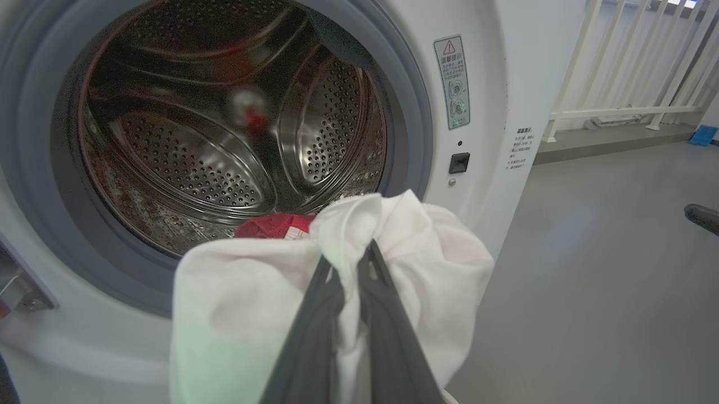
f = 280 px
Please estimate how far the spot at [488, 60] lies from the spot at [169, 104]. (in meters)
0.496 m
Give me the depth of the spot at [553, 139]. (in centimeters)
128.9 cm
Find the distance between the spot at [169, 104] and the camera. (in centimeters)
46.2 cm
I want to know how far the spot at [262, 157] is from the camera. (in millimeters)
557 mm
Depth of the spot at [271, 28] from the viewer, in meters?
0.434 m
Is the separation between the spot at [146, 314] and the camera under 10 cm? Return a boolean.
false
